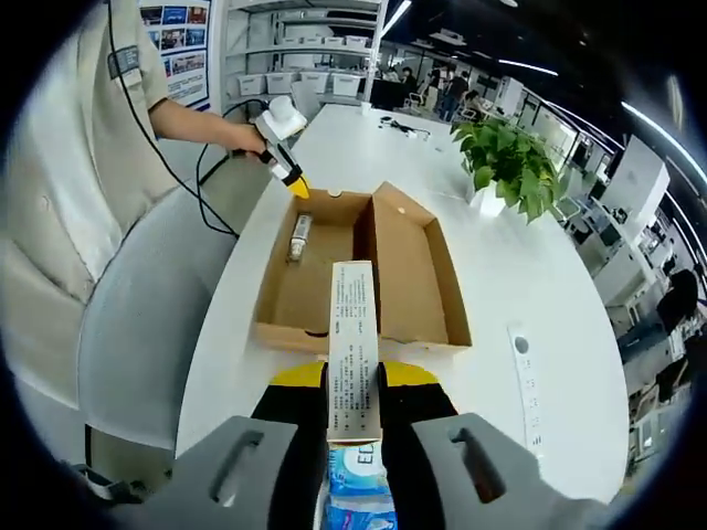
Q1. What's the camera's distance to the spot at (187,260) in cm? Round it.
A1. Around 34 cm.

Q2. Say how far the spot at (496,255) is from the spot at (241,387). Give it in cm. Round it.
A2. roughly 62 cm

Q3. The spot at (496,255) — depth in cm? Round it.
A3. Its depth is about 53 cm.

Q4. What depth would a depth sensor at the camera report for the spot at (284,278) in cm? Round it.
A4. Roughly 40 cm.

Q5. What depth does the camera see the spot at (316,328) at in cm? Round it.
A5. Close to 35 cm.

